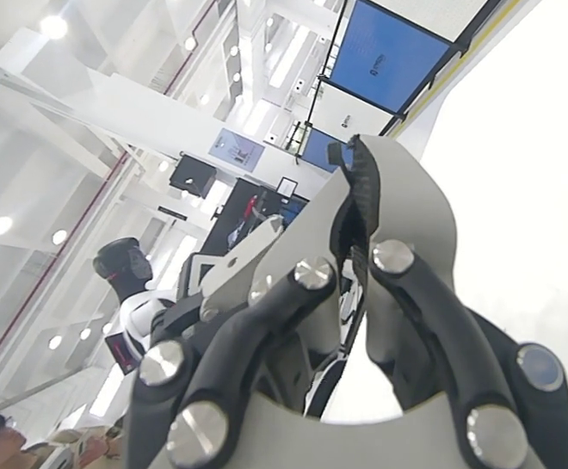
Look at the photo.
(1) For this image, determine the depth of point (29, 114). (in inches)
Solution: 193.2
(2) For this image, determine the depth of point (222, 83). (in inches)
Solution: 251.2
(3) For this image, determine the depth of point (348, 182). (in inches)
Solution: 4.8
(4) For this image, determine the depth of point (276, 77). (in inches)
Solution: 236.9
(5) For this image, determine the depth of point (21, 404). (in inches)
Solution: 267.2
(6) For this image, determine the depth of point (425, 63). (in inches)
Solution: 113.7
